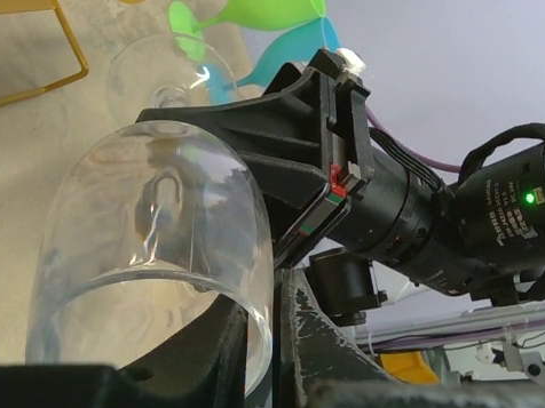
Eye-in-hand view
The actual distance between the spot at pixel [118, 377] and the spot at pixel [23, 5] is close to 36.5 centimetres.
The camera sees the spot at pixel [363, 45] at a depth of 76.5 centimetres.
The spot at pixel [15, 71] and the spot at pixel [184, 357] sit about 34.3 centimetres from each other.
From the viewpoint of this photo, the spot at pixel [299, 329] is 9.8 centimetres away.
